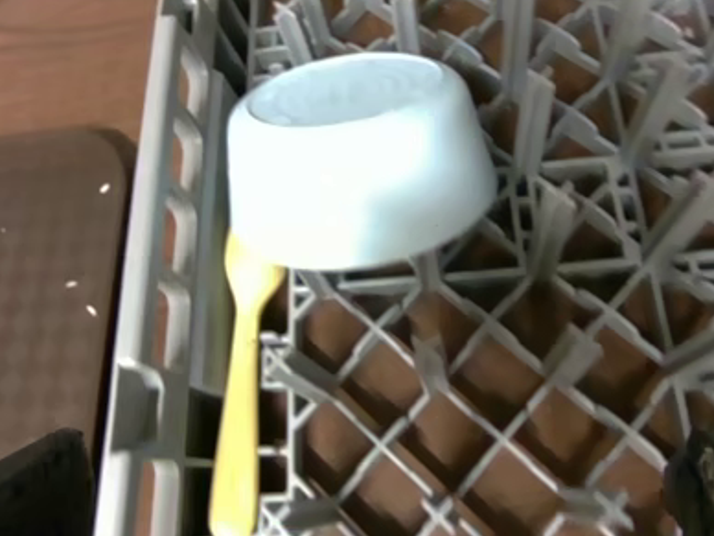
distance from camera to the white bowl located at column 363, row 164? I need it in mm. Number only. 209
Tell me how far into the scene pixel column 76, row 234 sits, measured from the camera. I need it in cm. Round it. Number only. 35
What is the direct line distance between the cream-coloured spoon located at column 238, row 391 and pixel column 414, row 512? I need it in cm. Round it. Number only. 10
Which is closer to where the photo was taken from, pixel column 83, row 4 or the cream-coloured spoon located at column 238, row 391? cream-coloured spoon located at column 238, row 391
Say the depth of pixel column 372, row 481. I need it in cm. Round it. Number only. 28
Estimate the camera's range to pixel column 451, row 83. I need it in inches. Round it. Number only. 9
